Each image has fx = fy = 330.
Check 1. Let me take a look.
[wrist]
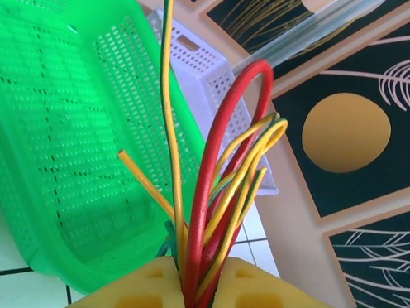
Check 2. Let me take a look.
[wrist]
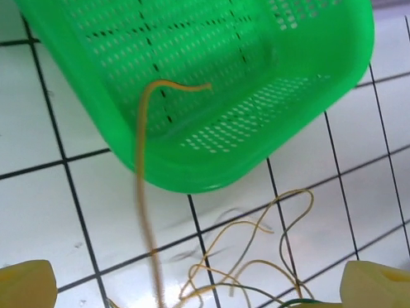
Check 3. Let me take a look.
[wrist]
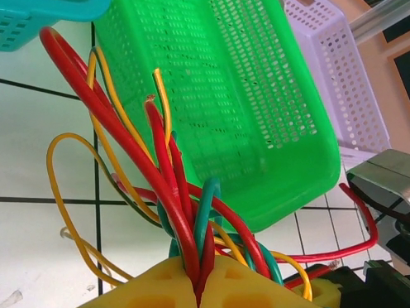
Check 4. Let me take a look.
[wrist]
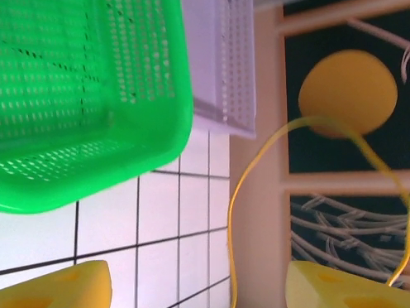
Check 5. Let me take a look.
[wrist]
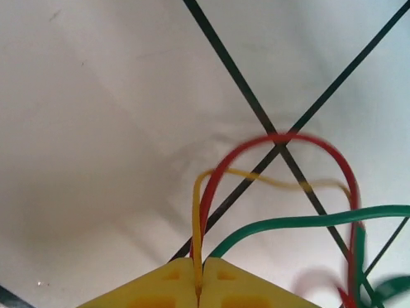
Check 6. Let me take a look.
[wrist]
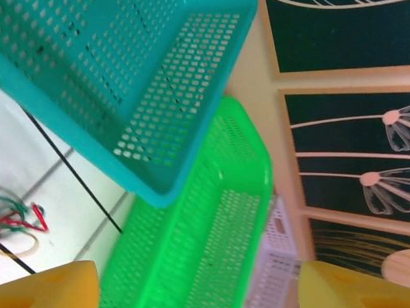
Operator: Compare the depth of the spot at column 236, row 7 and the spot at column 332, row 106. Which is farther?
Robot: the spot at column 332, row 106
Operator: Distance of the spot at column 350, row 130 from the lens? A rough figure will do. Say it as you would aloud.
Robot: five hundred seventy-two millimetres
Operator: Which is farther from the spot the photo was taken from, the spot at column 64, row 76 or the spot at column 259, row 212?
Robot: the spot at column 259, row 212
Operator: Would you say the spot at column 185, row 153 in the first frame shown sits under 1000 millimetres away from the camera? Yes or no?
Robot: yes
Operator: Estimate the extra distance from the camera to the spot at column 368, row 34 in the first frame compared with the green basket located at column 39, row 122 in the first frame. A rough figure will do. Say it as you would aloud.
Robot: three hundred seventy-seven millimetres
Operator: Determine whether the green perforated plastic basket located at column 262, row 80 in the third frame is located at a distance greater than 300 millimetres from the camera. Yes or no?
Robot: yes
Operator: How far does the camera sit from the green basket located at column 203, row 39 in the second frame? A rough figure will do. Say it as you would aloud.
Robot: three hundred twenty-five millimetres
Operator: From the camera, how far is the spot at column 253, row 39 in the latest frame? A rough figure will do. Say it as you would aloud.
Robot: five hundred thirty-one millimetres
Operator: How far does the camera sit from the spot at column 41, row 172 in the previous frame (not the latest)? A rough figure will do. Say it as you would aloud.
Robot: ninety millimetres
